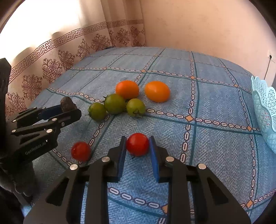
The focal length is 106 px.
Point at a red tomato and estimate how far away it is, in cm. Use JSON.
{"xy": [137, 144], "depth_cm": 10.7}
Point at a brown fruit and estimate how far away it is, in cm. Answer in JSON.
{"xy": [67, 105], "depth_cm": 13.3}
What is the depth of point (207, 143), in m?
0.116
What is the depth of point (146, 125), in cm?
15.3
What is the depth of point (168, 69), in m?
0.254
